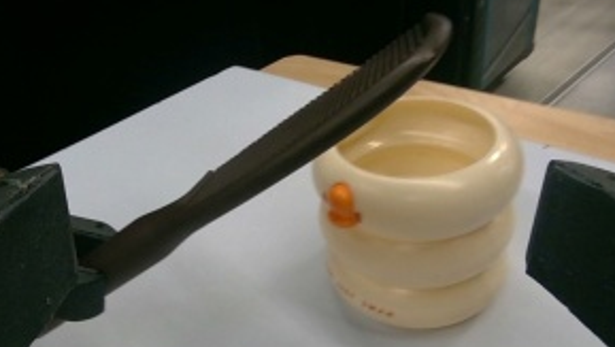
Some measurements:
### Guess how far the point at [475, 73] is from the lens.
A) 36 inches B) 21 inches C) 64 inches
C

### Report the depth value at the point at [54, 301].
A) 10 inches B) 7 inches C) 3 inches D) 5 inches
C

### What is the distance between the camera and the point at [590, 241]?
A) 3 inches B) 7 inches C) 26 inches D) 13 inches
A

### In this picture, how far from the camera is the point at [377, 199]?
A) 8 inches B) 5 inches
A

